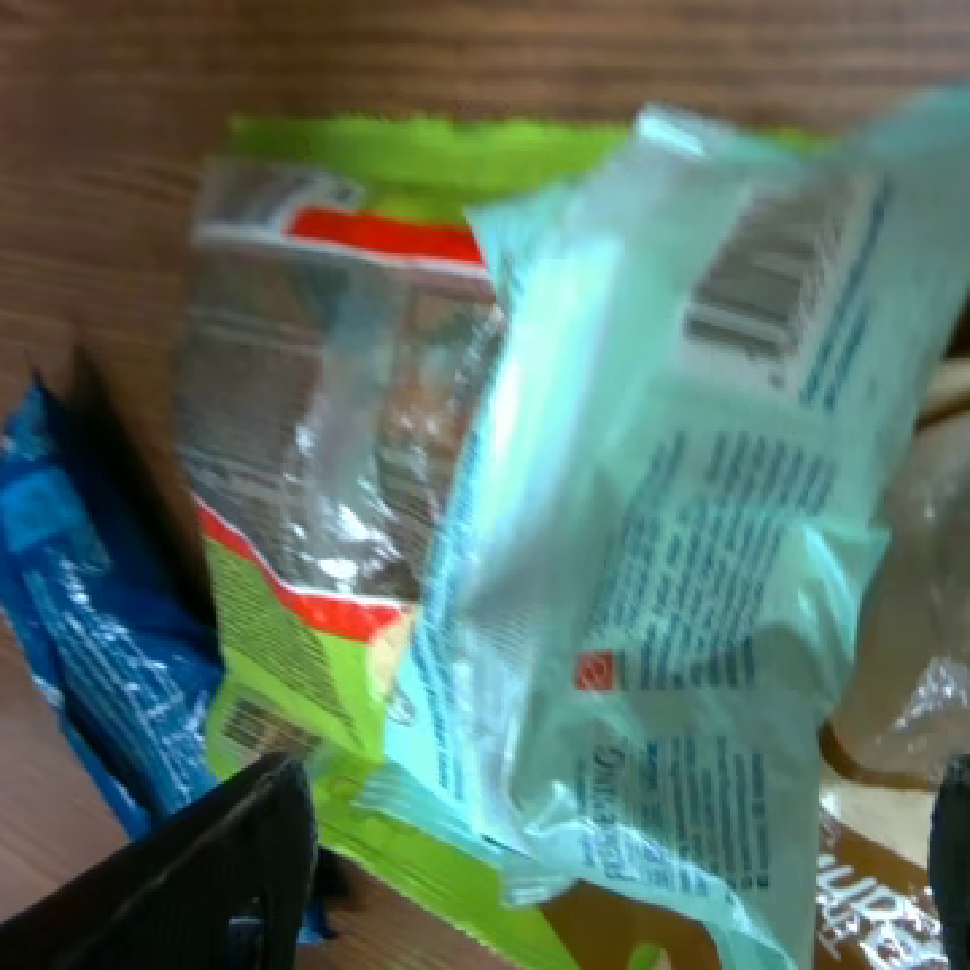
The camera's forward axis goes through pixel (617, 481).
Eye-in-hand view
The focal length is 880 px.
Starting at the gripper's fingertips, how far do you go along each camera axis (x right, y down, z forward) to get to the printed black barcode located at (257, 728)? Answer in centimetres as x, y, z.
(-9.4, 3.1, 13.4)
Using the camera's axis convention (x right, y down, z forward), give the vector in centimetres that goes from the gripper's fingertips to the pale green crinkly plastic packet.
(1.4, -5.7, 0.6)
